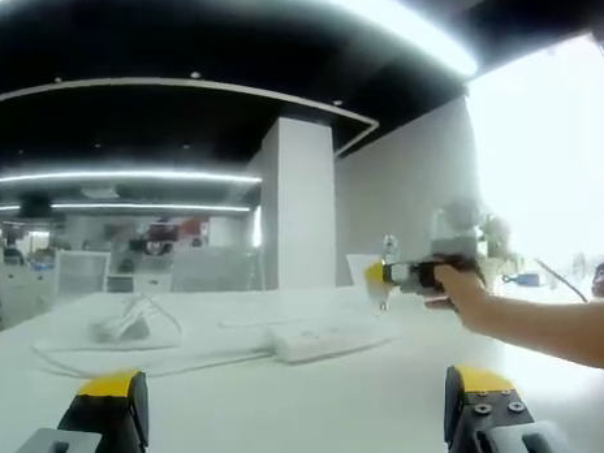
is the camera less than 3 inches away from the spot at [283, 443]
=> no
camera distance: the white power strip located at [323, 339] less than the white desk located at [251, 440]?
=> no
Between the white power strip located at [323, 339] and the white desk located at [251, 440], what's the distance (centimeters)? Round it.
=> 20 centimeters
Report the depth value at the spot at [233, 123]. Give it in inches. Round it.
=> 128 inches
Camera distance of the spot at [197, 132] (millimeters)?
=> 3334 millimeters
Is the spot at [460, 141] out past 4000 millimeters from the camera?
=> no
